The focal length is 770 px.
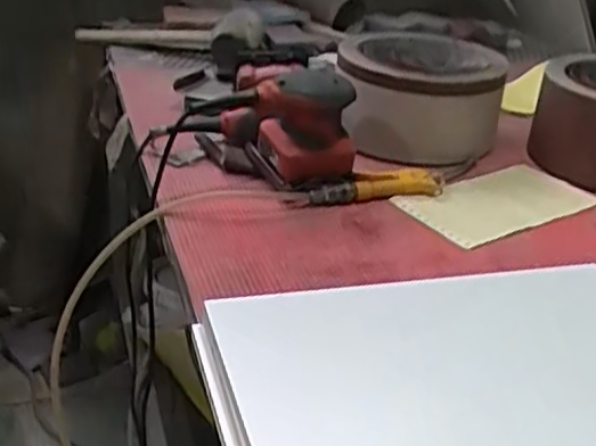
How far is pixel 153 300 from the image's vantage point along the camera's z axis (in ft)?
5.12

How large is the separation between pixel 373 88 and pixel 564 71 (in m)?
0.27

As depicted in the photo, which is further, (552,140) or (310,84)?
(552,140)

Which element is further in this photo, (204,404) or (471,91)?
(204,404)

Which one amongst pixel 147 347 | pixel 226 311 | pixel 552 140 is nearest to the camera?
pixel 226 311

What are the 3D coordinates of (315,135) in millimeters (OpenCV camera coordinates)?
(20, -103, 909)

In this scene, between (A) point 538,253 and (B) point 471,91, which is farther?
(B) point 471,91

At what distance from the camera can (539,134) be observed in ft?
3.61

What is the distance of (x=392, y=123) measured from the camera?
102.4cm

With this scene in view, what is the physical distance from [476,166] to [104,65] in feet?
2.36

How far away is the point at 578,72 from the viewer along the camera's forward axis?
105.3 cm

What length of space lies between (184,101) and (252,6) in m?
0.40

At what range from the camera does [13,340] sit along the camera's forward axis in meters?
1.82

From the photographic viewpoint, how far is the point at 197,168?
0.97 m

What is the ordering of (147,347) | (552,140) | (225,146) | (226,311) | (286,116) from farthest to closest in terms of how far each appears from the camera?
(147,347) > (552,140) > (225,146) > (286,116) > (226,311)

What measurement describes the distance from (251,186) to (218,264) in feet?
0.52

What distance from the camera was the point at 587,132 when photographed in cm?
108.8

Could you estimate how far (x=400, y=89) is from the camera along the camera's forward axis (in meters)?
1.00

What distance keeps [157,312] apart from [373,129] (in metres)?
0.71

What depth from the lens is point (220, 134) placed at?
101.4 centimetres

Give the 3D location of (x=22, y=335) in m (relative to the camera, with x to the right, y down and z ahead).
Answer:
(-0.670, 0.273, 1.848)

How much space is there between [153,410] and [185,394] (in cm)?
47.0

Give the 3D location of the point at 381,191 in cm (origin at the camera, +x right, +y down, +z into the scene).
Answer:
(9.8, -3.7, 91.2)
